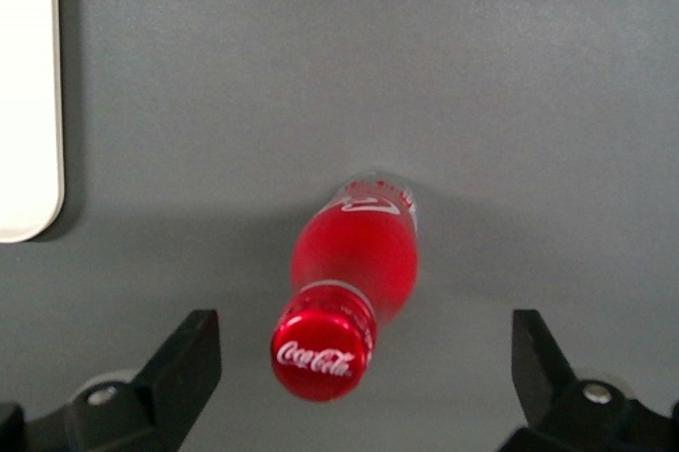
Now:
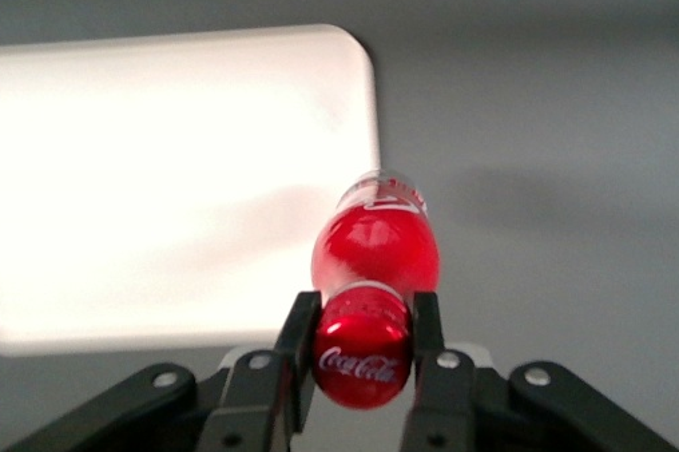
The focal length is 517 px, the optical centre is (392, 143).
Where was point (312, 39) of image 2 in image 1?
out of view
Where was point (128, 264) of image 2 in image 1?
out of view
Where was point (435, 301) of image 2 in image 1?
on the gripper
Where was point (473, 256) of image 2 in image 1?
[172, 122]
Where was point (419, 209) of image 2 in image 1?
moved
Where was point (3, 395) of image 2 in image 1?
out of view
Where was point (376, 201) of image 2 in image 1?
moved
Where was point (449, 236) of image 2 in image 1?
[140, 90]
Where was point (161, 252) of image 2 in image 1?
out of view
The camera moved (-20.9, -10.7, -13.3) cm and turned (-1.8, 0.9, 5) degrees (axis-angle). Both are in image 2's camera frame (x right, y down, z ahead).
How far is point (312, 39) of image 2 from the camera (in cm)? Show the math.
Match in image 1: out of view, so can't triangulate
Depth by eye ~ 42.8 cm
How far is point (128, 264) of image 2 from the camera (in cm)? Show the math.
Match in image 1: out of view, so can't triangulate
Depth by eye ~ 44.7 cm
